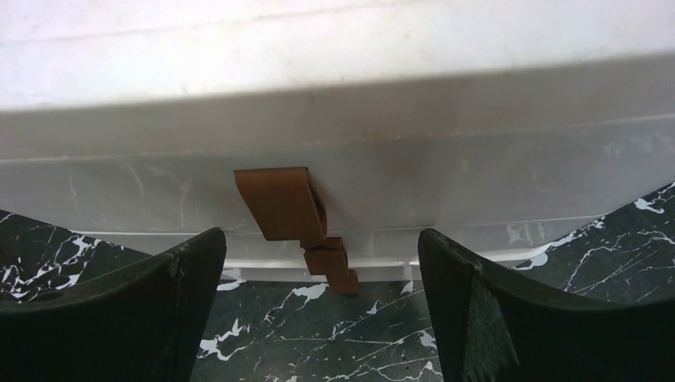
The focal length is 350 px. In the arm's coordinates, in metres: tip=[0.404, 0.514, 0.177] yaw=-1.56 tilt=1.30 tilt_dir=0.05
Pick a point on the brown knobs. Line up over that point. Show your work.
Brown knobs: pixel (281, 203)
Going straight down, the gripper lands at: (319, 235)
Gap right in the image ≈ -0.003 m
Gap up in the image ≈ -0.006 m (measured in the arm's xy plane; from this camera angle, the point appears above the landing spot)
Image right, in the arm's axes = (cos(yaw), sin(yaw)) = (cos(-1.56), sin(-1.56)) = (0.011, -1.000)
Image up, in the arm's axes = (-sin(yaw), cos(yaw)) = (1.000, 0.011)
Move = gap right · image right + gap up · image up = -0.003 · (0.011, -1.000) + (-0.006) · (1.000, 0.011) = (-0.006, 0.003) m
New position = tip + move = (0.404, 0.514) + (-0.006, 0.003) = (0.398, 0.517) m
Length of the move = √((-0.006)² + 0.003²) = 0.007 m
Lined up before the move (within 0.02 m)? 0.007 < 0.02, so yes
